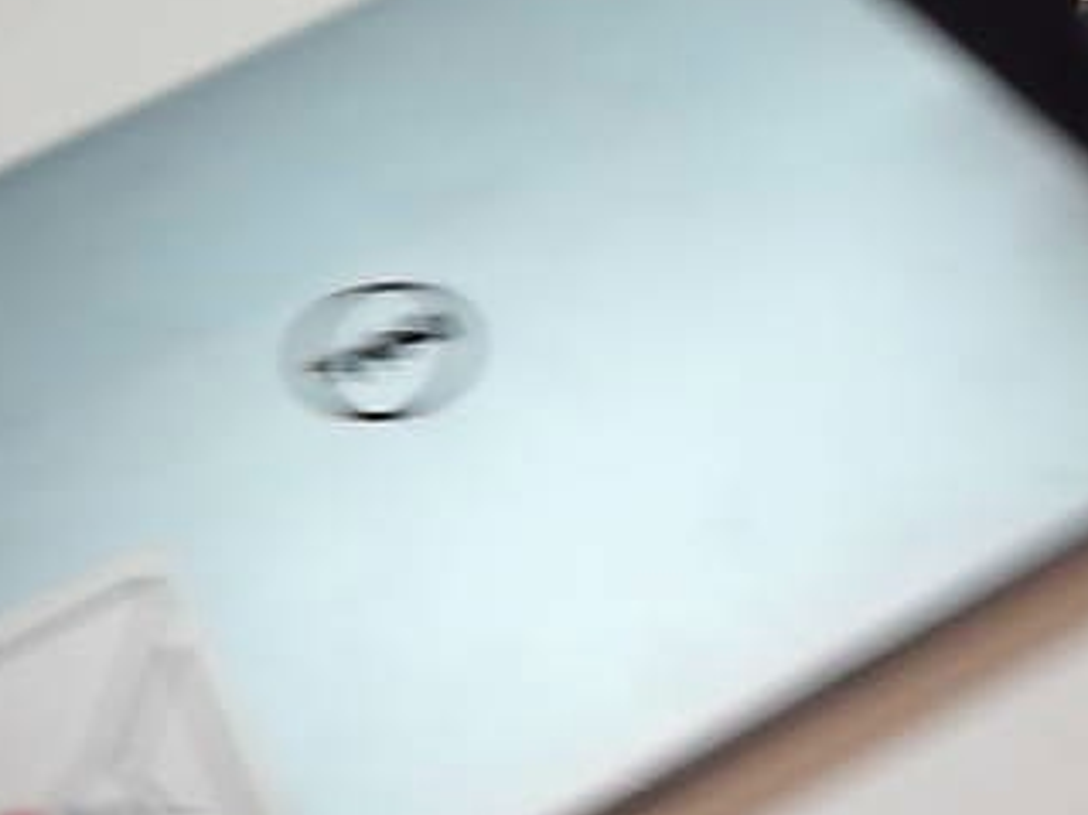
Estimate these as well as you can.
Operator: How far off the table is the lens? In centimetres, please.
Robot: 30.1
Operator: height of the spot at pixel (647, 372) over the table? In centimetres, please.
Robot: 1.8
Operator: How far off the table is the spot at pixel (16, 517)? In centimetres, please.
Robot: 1.8
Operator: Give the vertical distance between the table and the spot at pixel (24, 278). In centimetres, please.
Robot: 1.8
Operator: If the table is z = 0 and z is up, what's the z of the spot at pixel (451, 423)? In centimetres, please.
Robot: 1.8
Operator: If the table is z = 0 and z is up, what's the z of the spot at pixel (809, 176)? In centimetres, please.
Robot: 1.8
